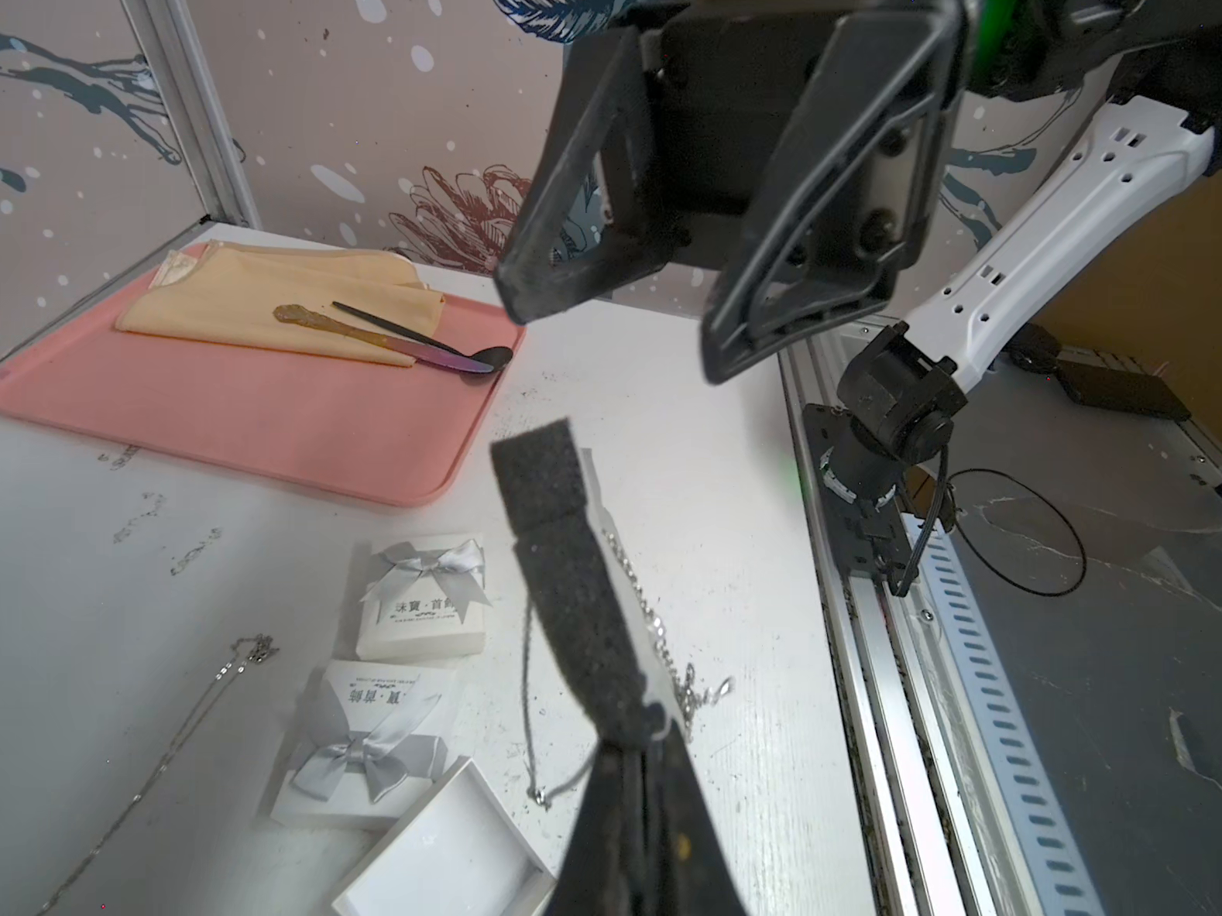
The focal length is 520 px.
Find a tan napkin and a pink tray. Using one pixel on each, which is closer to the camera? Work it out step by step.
Tan napkin: at (220, 304), depth ≈ 52.1 cm
Pink tray: at (365, 430), depth ≈ 45.9 cm
Depths: 45.9 < 52.1
Closer: pink tray
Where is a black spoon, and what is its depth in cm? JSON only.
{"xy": [494, 356], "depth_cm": 53.9}
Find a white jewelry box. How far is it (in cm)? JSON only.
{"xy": [452, 862], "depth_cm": 27.5}
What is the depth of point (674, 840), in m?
0.065
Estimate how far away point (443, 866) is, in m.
0.272
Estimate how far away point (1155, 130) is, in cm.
33.0
